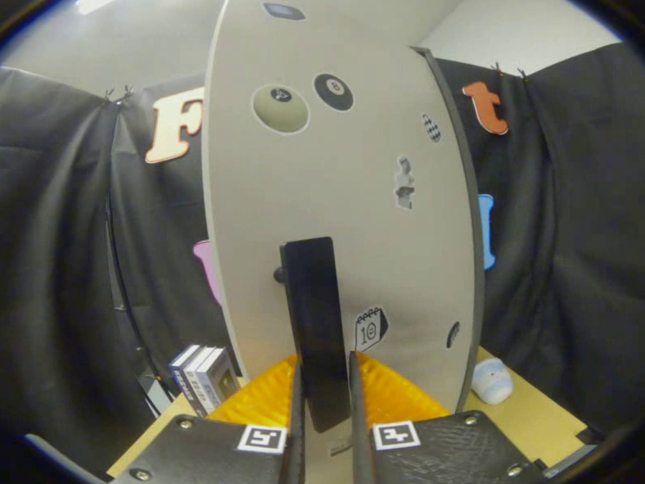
Q: Kindly provide the distance between point (178, 201) and point (519, 202). Give it in m. A rough figure will do.
A: Around 1.20 meters.
Q: Kindly provide the distance between point (520, 121) and point (483, 355). Give it in m. A rough figure will do.
A: Around 1.09 meters.
Q: Kindly provide the distance between point (509, 83) and point (131, 124). Give it in m. A rough figure will do.
A: Around 1.58 meters.
